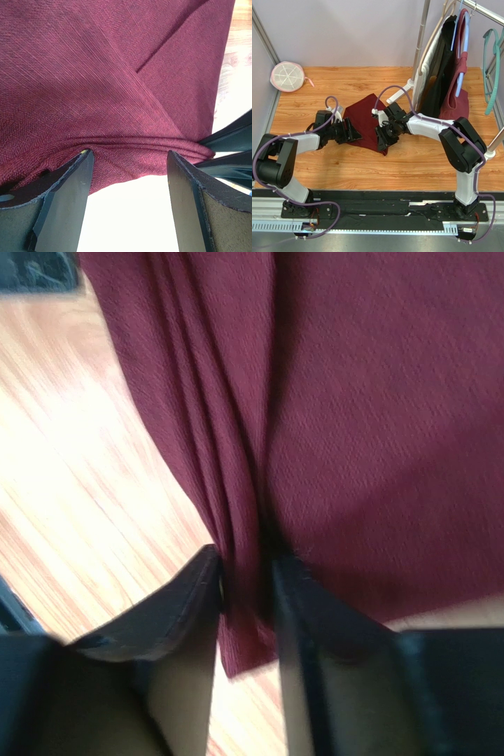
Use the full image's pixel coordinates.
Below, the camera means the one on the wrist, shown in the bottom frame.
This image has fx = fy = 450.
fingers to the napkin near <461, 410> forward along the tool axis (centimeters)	0.7
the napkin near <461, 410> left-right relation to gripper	right
